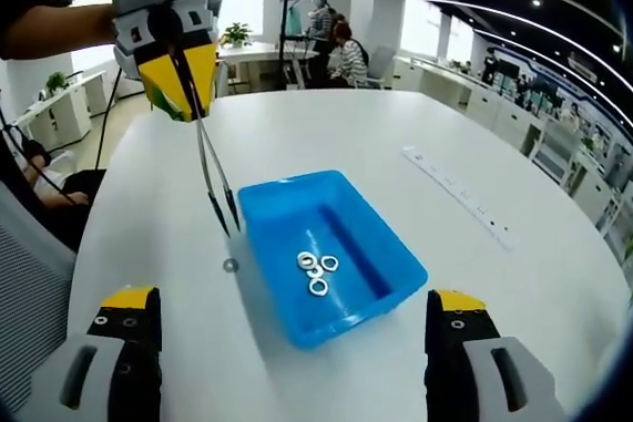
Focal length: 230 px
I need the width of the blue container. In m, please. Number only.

0.127

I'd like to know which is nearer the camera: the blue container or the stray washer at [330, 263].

stray washer

